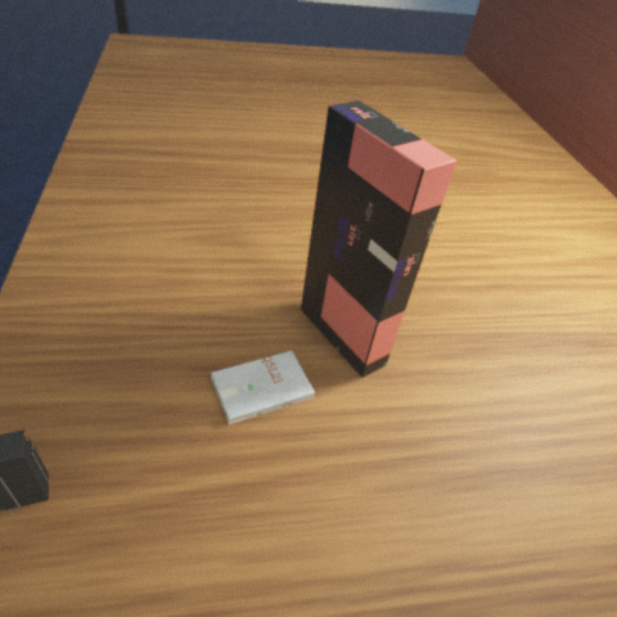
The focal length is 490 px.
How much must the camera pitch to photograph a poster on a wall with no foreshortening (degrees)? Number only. 44
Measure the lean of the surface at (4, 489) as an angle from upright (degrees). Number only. 0
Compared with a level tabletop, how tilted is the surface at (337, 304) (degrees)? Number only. 90
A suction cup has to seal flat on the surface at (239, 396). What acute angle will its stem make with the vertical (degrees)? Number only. 0
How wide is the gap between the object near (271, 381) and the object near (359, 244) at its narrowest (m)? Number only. 0.039
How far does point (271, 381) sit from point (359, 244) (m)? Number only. 0.129
